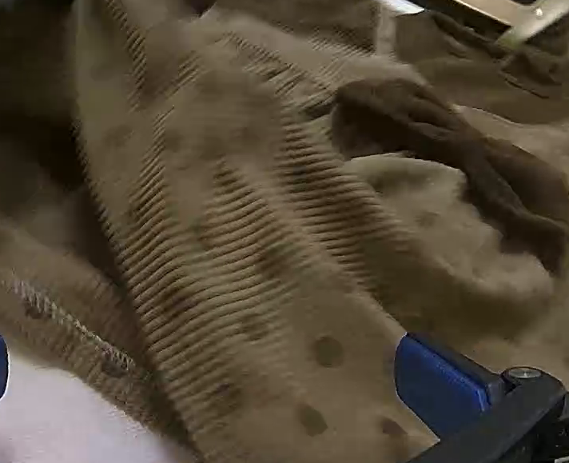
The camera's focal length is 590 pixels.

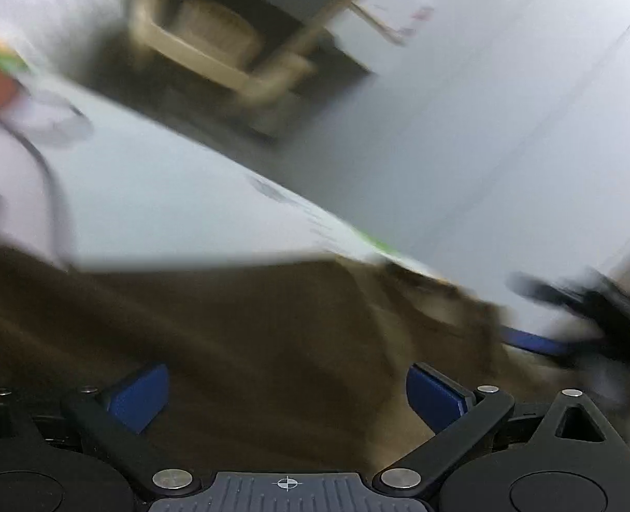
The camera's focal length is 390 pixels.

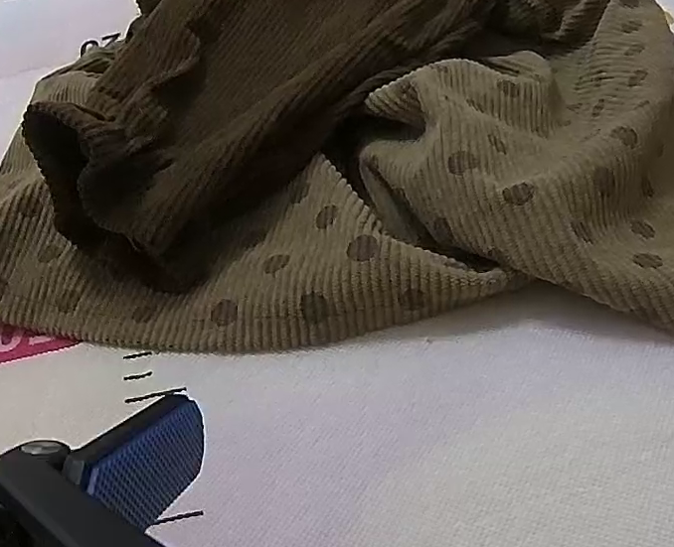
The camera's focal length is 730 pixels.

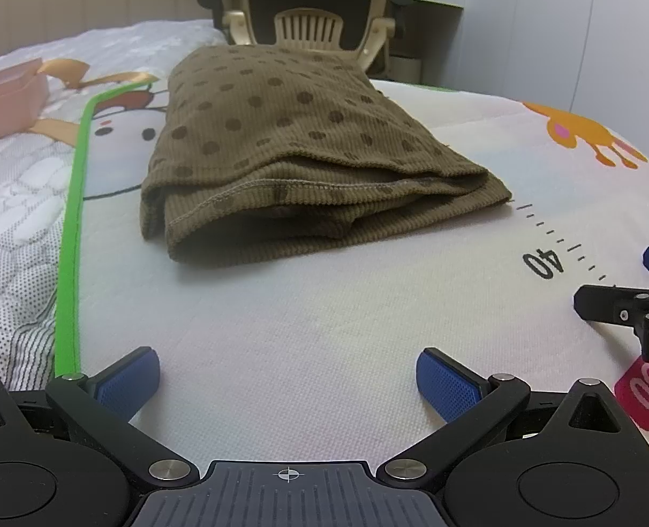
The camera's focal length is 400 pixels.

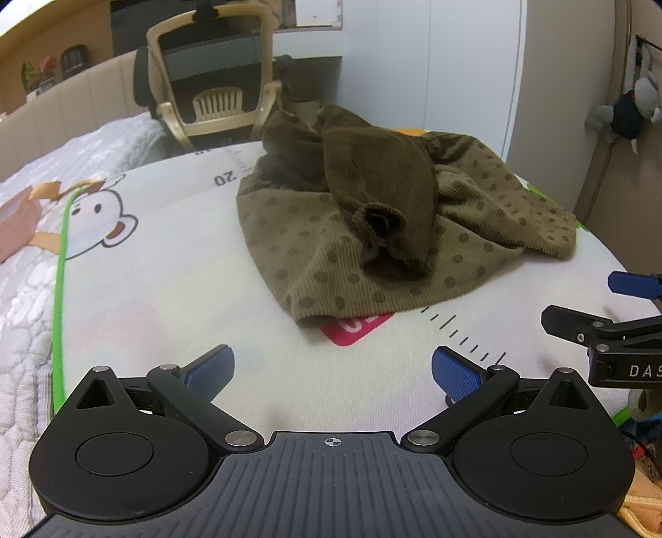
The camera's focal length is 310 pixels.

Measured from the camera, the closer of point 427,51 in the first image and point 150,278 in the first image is point 150,278 in the first image.
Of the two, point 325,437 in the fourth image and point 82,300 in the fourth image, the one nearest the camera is point 325,437 in the fourth image.
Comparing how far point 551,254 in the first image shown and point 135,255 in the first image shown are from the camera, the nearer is point 135,255 in the first image shown.
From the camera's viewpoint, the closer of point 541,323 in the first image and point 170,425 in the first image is point 170,425 in the first image.
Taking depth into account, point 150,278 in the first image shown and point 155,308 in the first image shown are 0.4 in apart.
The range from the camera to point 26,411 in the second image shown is 2.7 in.
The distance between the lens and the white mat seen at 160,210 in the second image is 6.7 in.
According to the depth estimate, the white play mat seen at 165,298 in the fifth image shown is 8.8 in from the camera.
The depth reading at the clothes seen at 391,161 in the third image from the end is 11.4 in.
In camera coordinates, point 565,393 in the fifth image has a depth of 2.9 in.
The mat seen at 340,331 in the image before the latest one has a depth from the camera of 6.9 in.
